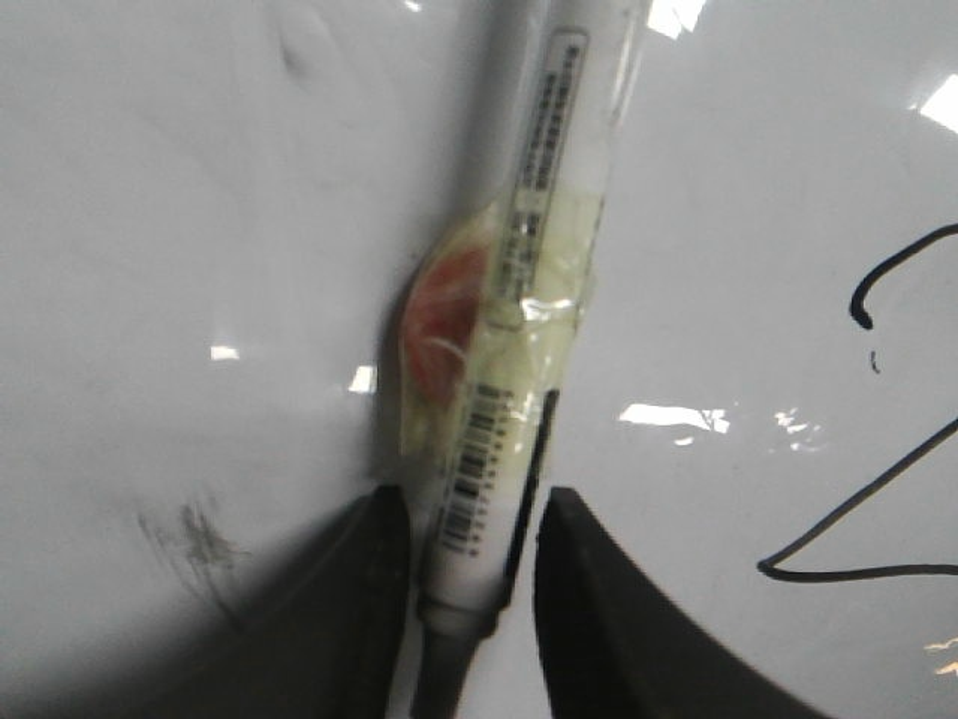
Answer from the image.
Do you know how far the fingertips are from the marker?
approximately 51 mm

